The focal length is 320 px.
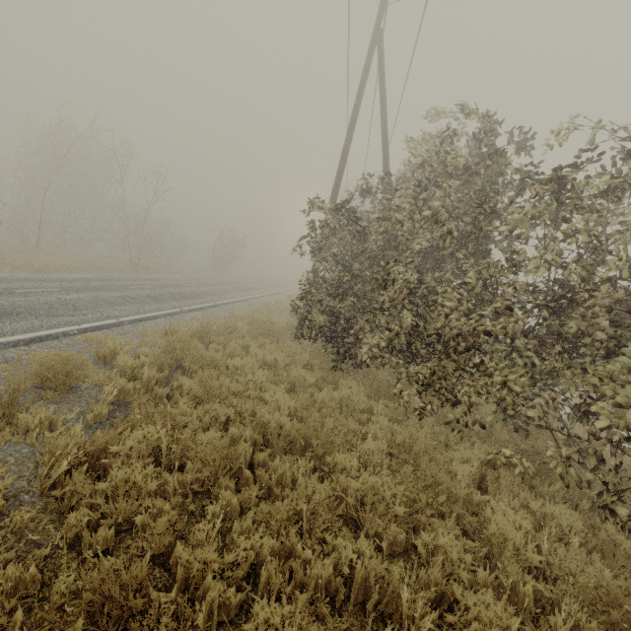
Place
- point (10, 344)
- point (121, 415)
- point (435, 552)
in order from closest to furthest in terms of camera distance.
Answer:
point (435, 552)
point (121, 415)
point (10, 344)

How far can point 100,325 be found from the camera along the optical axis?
830 cm

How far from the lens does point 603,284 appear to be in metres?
4.28

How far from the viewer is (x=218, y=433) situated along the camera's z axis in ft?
14.4

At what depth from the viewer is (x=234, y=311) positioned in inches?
589

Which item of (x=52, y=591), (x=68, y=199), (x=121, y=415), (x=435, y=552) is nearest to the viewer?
(x=52, y=591)

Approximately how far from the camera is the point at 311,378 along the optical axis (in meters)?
6.53

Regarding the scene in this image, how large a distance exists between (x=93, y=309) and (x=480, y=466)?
1068 centimetres

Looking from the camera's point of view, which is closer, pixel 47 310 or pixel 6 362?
pixel 6 362

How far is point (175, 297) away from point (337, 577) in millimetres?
13769

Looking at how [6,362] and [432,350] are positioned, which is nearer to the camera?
[432,350]

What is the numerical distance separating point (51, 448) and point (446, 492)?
4419mm

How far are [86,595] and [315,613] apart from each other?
1.69m

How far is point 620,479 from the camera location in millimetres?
4980

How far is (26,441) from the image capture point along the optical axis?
12.2 feet

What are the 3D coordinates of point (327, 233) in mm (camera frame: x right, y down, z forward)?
(293, -1958, 7504)

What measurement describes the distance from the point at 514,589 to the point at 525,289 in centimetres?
378

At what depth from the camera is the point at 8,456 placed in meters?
3.43

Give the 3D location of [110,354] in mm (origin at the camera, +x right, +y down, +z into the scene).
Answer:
(-4103, 781, 6328)

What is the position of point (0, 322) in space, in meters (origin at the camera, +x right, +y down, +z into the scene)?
(-6.84, 0.16, 6.85)

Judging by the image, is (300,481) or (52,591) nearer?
(52,591)
